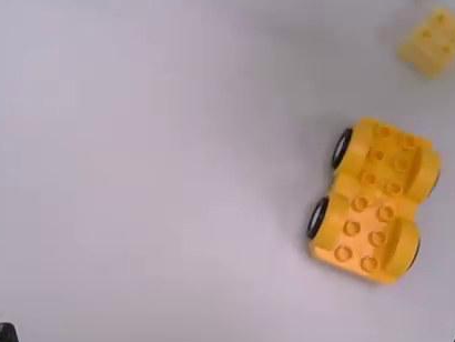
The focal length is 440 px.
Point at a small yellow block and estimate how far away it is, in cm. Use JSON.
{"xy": [437, 42], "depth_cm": 28.5}
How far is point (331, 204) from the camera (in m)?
0.249
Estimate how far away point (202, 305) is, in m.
0.262
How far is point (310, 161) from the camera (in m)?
0.285
